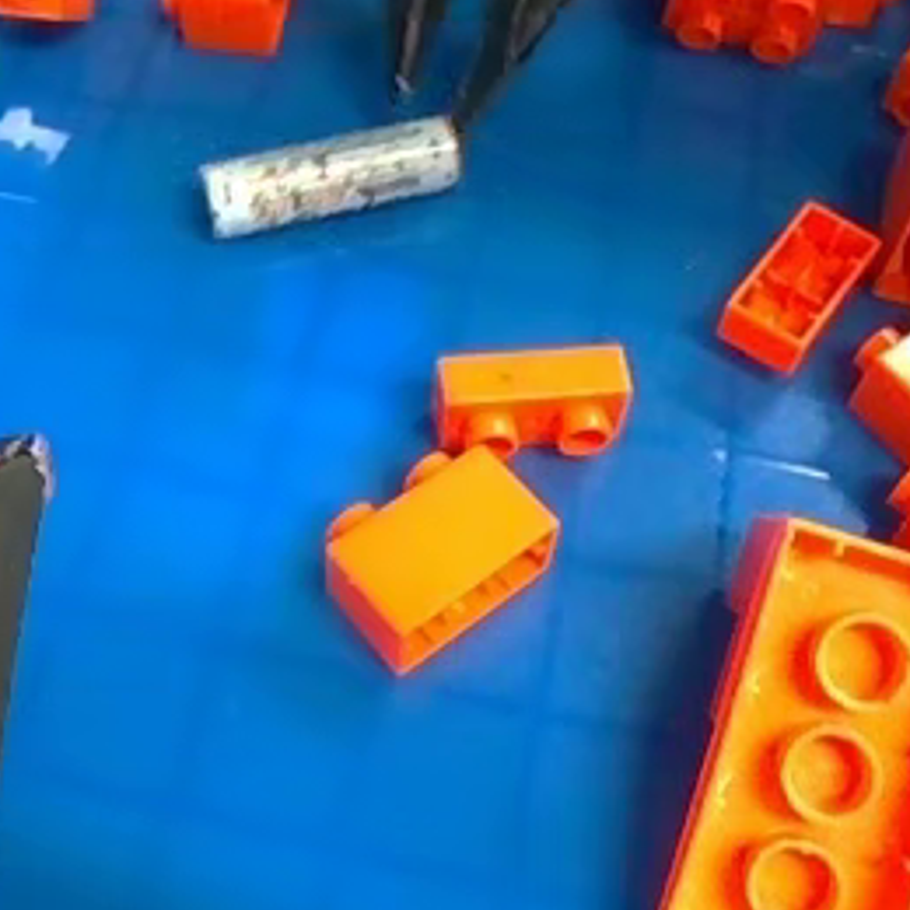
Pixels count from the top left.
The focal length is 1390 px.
the small orange plastic building brick at pixel column 432, row 561 length estimate:
3cm.
3D distance between the small orange plastic building brick at pixel column 432, row 561 and the white battery at pixel column 383, row 166:
8cm.
the small orange plastic building brick at pixel column 432, row 561 width estimate:
2cm.
